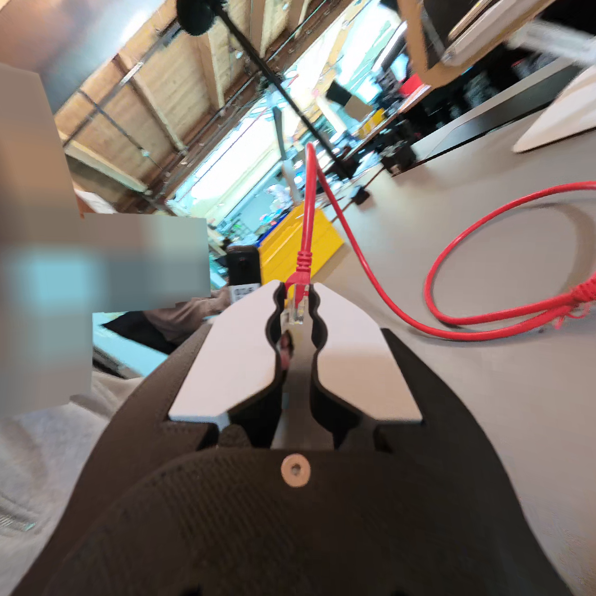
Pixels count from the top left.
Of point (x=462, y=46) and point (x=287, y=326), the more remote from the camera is point (x=287, y=326).
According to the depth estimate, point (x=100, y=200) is 1849mm from the camera.
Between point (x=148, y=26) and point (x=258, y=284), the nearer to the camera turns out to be point (x=258, y=284).
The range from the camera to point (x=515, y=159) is 303mm.
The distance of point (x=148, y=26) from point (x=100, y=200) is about 2611mm.
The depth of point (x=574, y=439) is 112mm.
